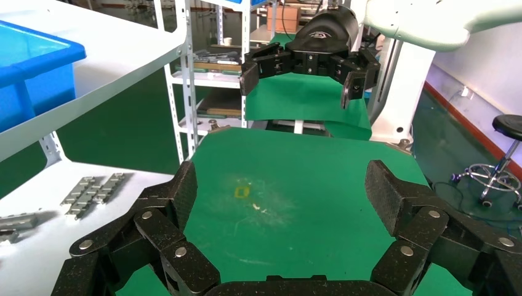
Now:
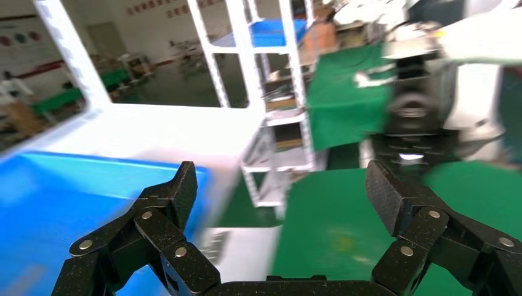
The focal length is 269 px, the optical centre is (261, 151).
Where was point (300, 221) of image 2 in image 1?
hidden
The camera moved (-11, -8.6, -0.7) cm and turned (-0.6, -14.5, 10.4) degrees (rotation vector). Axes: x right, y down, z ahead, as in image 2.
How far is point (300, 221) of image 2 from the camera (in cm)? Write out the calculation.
In image 1: hidden, so can't triangulate
Estimated depth ≈ 65.1 cm
